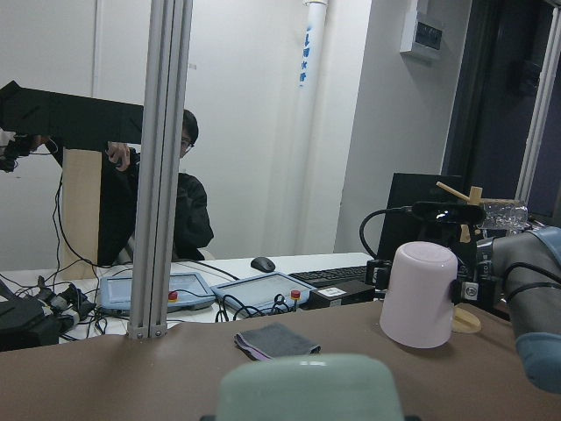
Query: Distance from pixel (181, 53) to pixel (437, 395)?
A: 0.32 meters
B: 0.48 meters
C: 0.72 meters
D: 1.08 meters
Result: C
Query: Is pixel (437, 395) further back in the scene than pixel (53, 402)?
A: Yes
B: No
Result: A
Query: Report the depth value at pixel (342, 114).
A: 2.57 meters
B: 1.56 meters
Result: A
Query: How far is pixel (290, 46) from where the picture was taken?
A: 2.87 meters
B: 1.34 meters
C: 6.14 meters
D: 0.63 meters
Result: A
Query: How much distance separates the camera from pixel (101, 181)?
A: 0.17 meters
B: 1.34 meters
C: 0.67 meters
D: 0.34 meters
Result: B
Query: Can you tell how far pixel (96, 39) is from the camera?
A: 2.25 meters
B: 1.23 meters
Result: A
